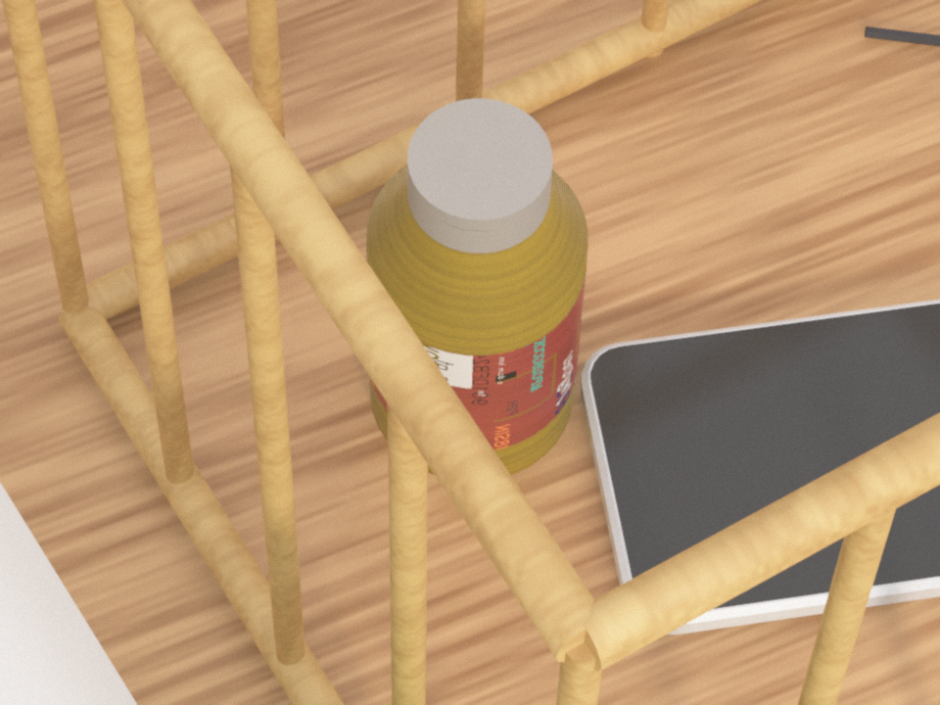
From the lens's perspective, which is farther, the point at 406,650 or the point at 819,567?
the point at 819,567

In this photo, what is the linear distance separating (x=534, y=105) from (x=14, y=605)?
0.45 meters

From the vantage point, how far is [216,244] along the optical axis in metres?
0.72

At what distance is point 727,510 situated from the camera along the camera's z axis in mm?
692

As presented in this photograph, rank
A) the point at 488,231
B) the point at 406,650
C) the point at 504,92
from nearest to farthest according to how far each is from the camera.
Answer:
the point at 406,650, the point at 488,231, the point at 504,92

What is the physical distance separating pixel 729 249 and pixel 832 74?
0.192ft

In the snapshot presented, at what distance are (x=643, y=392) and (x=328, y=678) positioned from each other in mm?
100

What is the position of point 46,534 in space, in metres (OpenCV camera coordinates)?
(-0.096, 0.041, 0.695)

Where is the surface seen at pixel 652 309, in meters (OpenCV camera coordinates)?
(0.044, -0.010, 0.727)

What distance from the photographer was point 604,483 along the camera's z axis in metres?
0.70

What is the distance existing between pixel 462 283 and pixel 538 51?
14.1 cm

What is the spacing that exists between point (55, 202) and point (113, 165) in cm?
7.6

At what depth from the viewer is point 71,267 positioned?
694 mm

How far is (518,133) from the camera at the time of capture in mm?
632

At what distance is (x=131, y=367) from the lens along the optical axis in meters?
0.71

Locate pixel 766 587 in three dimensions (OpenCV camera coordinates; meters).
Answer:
(0.066, 0.052, 0.682)

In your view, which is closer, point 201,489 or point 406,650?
point 406,650

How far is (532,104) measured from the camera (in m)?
0.75

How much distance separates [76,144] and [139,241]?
154mm

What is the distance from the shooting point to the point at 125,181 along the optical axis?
0.58 meters

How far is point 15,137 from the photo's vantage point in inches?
29.46

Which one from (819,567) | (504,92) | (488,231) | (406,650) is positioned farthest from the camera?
(504,92)
